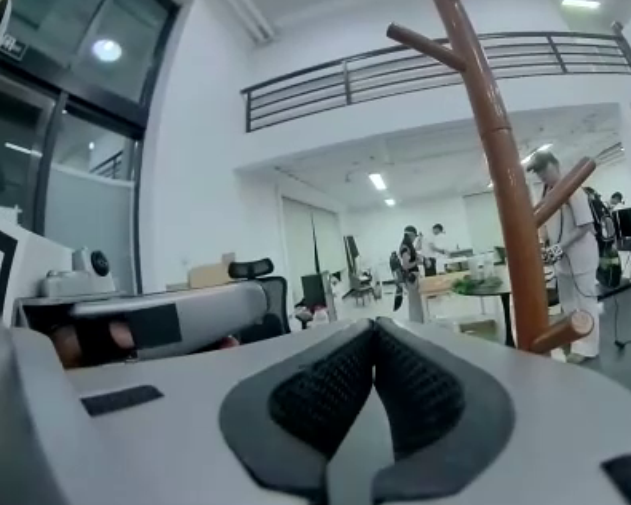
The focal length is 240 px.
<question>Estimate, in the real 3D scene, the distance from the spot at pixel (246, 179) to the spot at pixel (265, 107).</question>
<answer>121 centimeters</answer>
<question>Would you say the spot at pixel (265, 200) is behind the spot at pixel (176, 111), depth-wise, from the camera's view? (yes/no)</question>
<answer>yes</answer>
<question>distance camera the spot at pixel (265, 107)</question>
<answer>355 centimeters</answer>
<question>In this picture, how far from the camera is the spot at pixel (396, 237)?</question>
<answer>669 centimeters</answer>
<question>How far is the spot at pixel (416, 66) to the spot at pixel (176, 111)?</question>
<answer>336 centimeters</answer>
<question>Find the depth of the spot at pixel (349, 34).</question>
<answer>305 centimeters</answer>
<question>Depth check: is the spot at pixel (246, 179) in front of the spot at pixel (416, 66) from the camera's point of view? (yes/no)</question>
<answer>no</answer>
